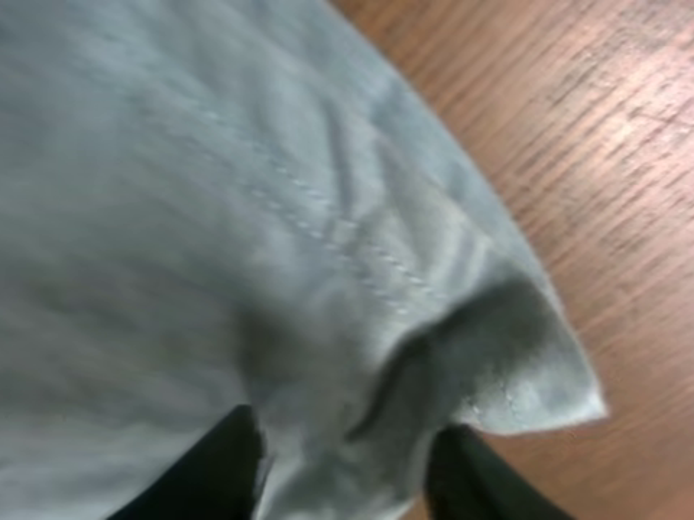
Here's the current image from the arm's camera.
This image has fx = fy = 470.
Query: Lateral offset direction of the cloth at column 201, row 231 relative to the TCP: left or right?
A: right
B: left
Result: B: left
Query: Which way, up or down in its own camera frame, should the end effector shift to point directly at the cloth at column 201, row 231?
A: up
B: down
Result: A: up
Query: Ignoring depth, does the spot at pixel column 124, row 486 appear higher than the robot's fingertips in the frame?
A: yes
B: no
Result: B: no
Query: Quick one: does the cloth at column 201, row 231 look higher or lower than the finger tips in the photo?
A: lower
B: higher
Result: B: higher
